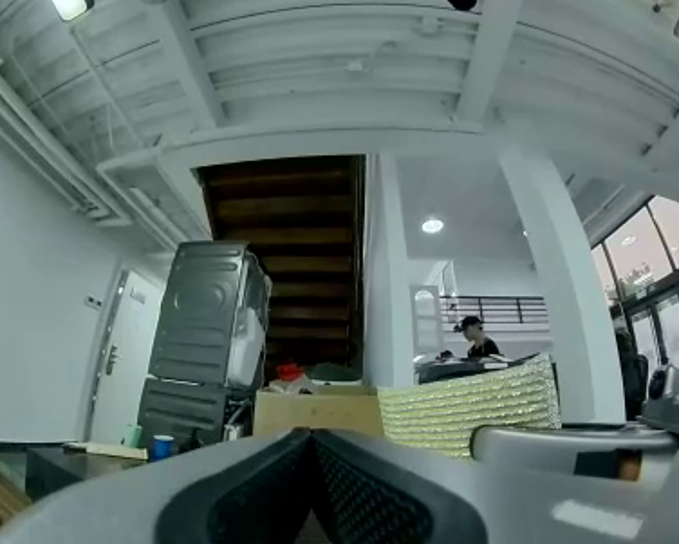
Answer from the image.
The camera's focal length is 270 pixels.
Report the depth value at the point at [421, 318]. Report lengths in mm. 2396 mm.
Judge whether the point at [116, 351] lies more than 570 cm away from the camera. No.
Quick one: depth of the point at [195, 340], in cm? 126.7 cm.
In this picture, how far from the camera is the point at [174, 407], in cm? 111.1 cm.
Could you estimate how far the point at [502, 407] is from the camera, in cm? 13.5 cm.
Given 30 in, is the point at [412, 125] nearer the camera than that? No.
